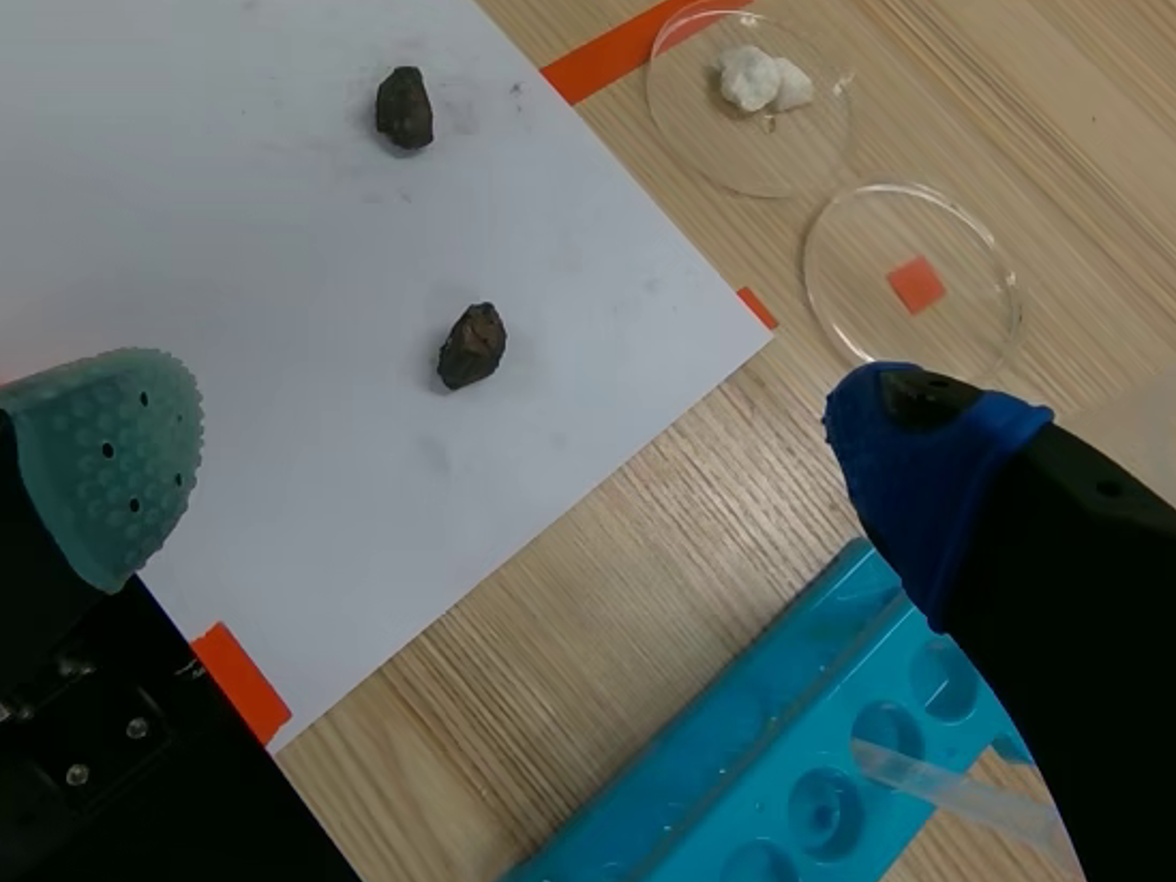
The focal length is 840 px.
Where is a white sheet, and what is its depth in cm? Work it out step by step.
Position in the image: (174, 138)
Opposite edges: (69, 359), (480, 9)
Apparent span = √((480 - 69)² + (359 - 9)²) = 540 px
True span ≈ 19.9 cm
Distance from the camera = focal length × true span / apparent span = 840 × 19.9 / 540 = 31.0 cm
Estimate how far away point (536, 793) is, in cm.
24.8
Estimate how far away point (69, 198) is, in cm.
27.4
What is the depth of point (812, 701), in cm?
25.3
